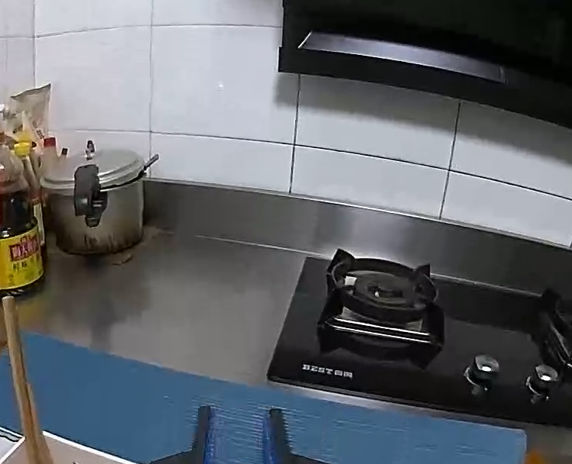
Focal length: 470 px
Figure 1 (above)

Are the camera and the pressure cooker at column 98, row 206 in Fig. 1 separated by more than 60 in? no
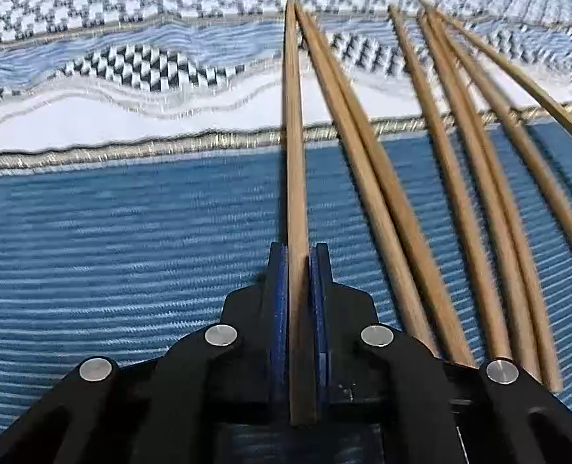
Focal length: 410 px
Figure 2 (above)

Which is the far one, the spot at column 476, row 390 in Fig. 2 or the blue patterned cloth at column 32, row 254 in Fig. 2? the blue patterned cloth at column 32, row 254 in Fig. 2
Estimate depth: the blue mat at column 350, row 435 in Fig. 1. 18.5 in
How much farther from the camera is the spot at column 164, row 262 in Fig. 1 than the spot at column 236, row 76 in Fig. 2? 28.5 in
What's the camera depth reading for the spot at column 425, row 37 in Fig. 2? 8.8 in
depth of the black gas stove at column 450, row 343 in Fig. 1 29.2 in
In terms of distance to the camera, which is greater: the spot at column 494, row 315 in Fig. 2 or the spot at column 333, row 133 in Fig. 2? the spot at column 333, row 133 in Fig. 2
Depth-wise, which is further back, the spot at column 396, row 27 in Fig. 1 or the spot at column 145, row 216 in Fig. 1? the spot at column 145, row 216 in Fig. 1
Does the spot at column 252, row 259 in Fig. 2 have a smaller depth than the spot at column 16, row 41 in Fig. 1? yes
